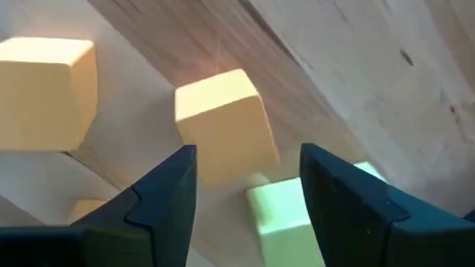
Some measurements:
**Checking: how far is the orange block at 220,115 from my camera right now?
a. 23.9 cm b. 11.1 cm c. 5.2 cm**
b

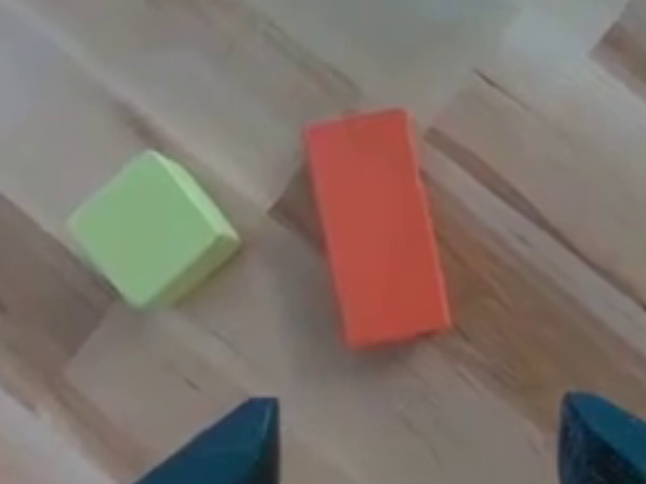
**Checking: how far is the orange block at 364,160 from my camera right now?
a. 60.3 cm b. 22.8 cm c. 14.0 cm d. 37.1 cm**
b

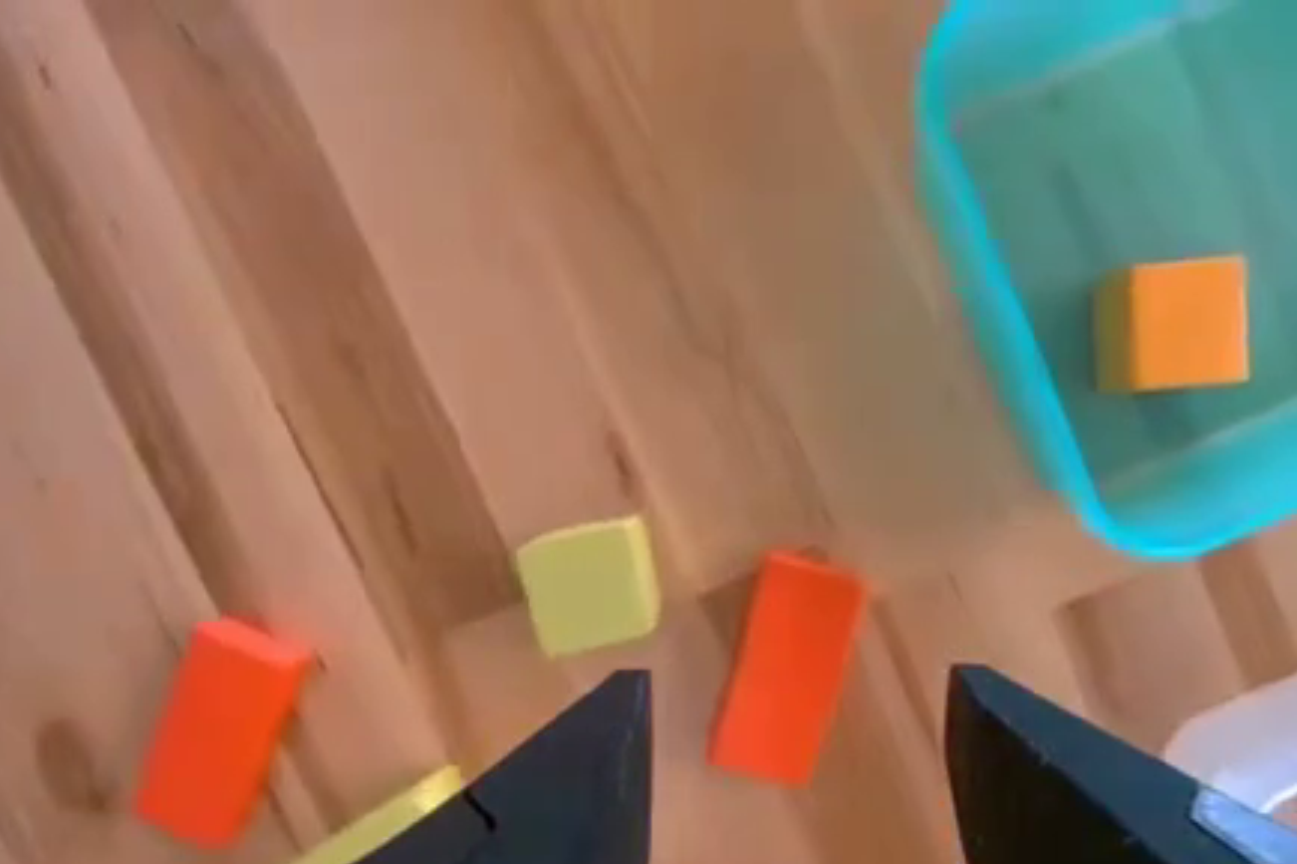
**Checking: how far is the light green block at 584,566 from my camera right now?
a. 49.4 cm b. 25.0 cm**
b

